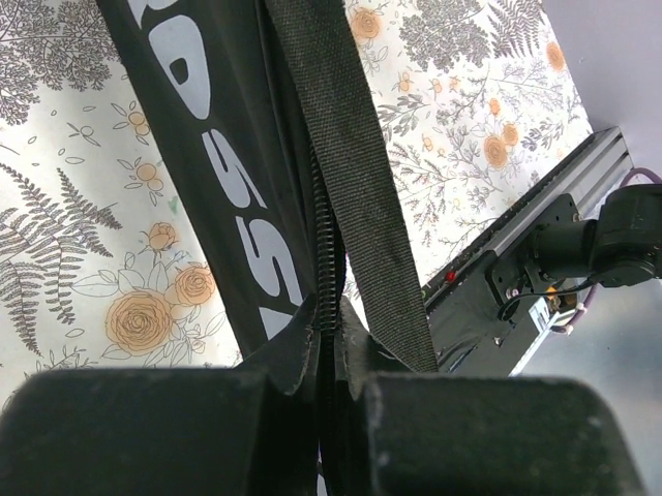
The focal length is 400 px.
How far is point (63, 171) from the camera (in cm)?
24.3
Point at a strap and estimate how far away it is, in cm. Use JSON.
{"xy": [316, 38], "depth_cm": 9.9}
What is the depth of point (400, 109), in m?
0.393
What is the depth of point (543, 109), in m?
0.525
